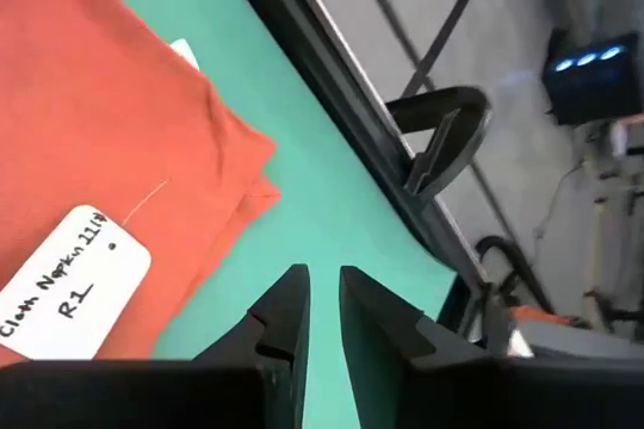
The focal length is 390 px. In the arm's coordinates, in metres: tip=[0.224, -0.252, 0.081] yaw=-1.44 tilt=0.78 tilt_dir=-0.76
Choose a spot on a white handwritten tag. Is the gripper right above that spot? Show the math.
White handwritten tag: pixel (55, 310)
Spot straight below the gripper: (195, 271)
Gap right in the picture ≈ -0.054 m
Gap up in the picture ≈ -0.013 m
Picture right, in the arm's axes = (cos(yaw), sin(yaw)) = (cos(-1.44), sin(-1.44)) = (0.130, -0.991)
Picture up, in the arm's axes = (-sin(yaw), cos(yaw)) = (0.991, 0.130)
Move = gap right * picture right + gap up * picture up = -0.054 * (0.130, -0.991) + (-0.013) * (0.991, 0.130) = (-0.020, 0.052) m
Goal = tip + move = (0.224, -0.252) + (-0.020, 0.052) = (0.204, -0.200) m
Length of the move = sqrt((-0.020)^2 + 0.052^2) = 0.056 m
Lined up (within 0.02 m)? 0.056 >= 0.02, so no
